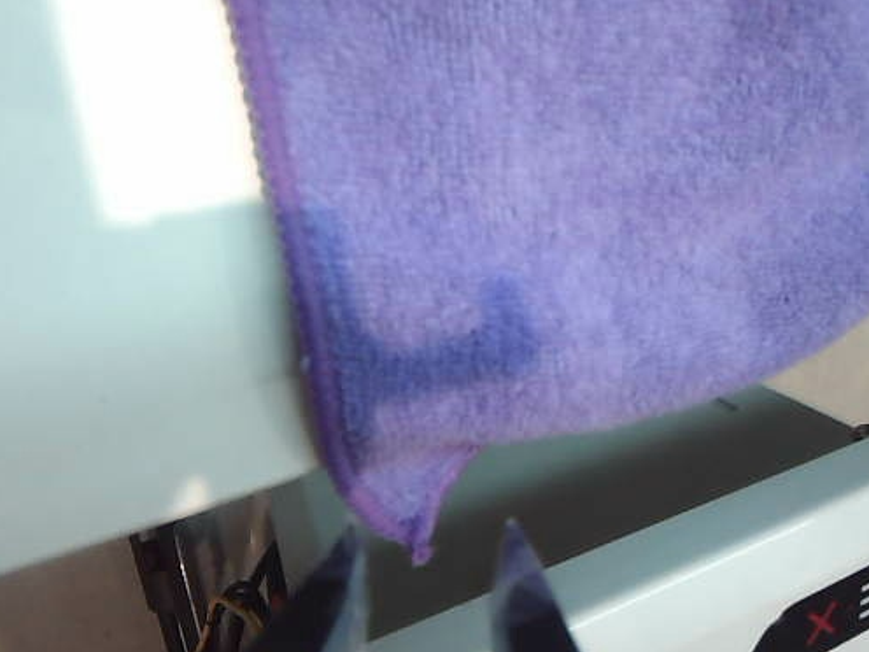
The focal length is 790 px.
Looking through the wrist camera, the vertical separation between the gripper's forward line and the cloth at (x=633, y=102) is 1 inch up.
The range from the camera to the cloth at (x=633, y=102) is 6 inches.
The lateral correction needed for the cloth at (x=633, y=102) is to the right.
